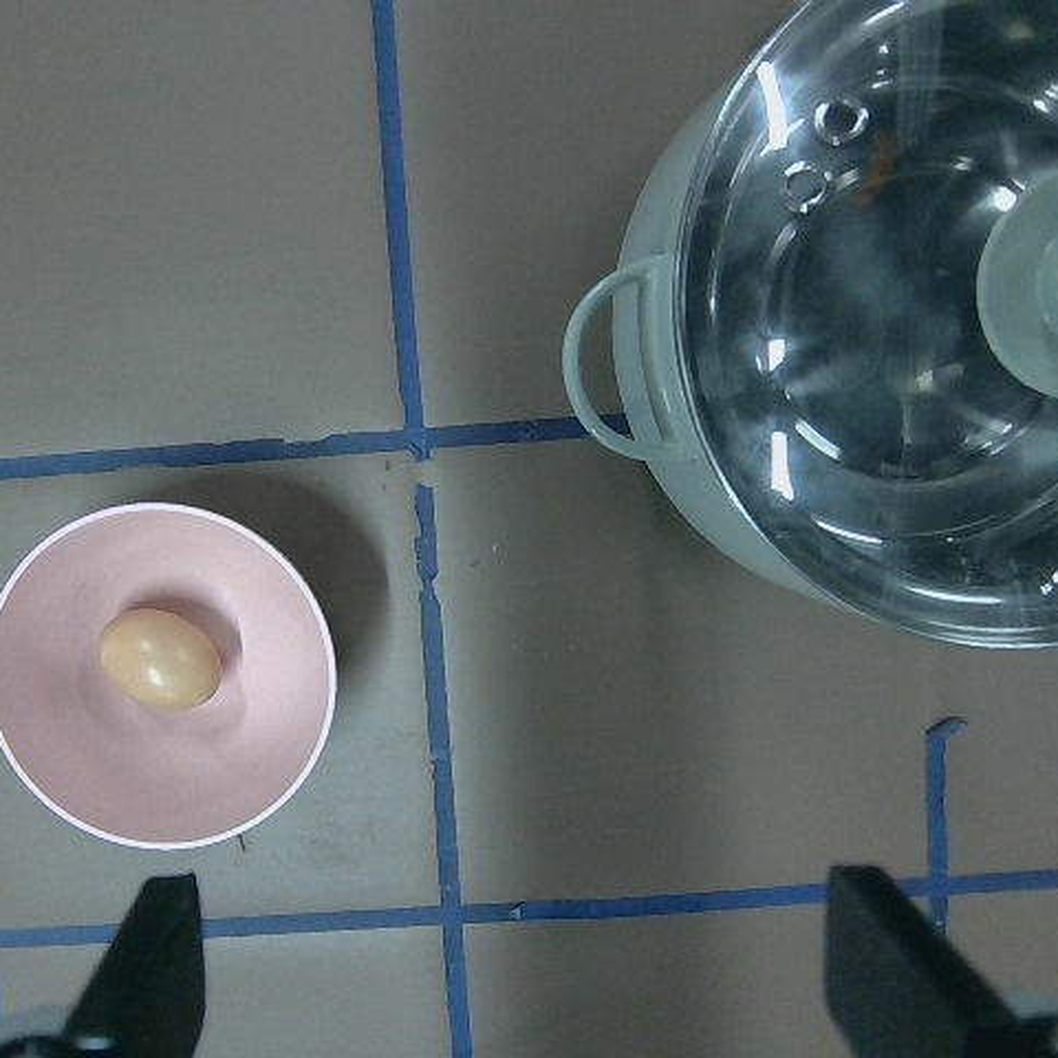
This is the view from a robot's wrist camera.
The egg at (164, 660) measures 5cm across.
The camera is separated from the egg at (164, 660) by 46cm.
